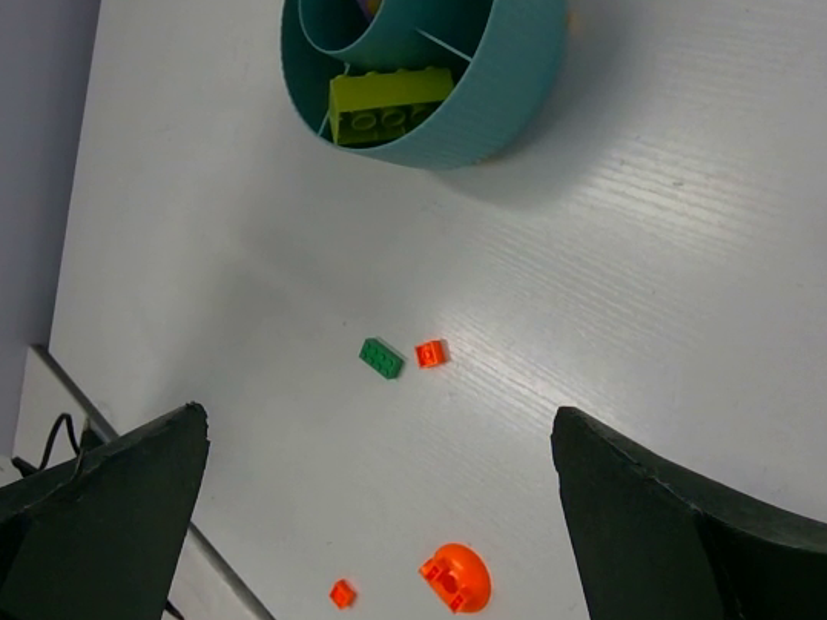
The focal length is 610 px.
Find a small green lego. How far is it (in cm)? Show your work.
Location: (378, 353)
Endpoints: (364, 346), (400, 372)
Size in the image = sqrt((400 - 364)^2 + (372 - 346)^2) = 44 px
Real size: about 3.4 cm
Depth = focal length * real size / size in the image = 610 * 3.4 / 44 = 47.1 cm
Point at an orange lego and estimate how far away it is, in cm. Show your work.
Location: (456, 574)
Endpoints: (436, 553), (486, 603)
Size in the image = sqrt((486 - 436)^2 + (603 - 553)^2) = 71 px
Real size: about 4.5 cm
Depth = focal length * real size / size in the image = 610 * 4.5 / 71 = 38.7 cm
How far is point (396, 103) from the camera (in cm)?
30.4
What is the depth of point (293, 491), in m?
0.51
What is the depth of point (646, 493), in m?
0.09
